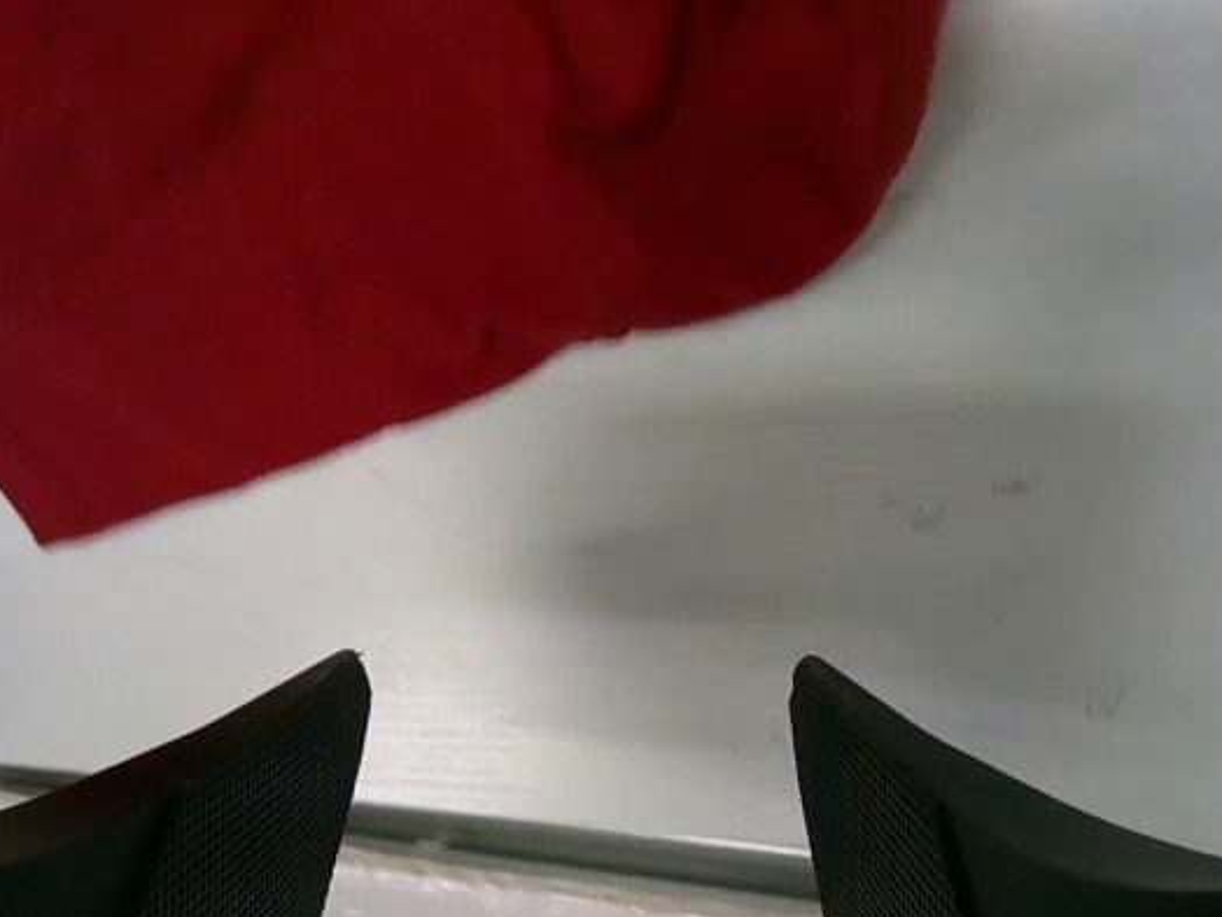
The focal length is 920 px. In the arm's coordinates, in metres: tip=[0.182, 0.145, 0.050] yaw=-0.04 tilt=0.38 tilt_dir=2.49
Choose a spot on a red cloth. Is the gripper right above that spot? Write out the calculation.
Red cloth: pixel (199, 241)
Spot straight below the gripper: (651, 526)
Error right in the picture ≈ -0.083 m
Error up in the picture ≈ 0.051 m
Picture right, in the arm's axes = (cos(yaw), sin(yaw)) = (cos(-0.04), sin(-0.04)) = (0.999, -0.040)
Picture up, in the arm's axes = (-sin(yaw), cos(yaw)) = (0.040, 0.999)
Move = error right × picture right + error up × picture up = -0.083 × (0.999, -0.040) + 0.051 × (0.040, 0.999) = (-0.081, 0.054) m
New position = tip + move = (0.182, 0.145) + (-0.081, 0.054) = (0.101, 0.199) m
Length of the move = √((-0.081)² + 0.054²) = 0.097 m
Lined up (within 0.02 m)? 0.097 ≥ 0.02, so no
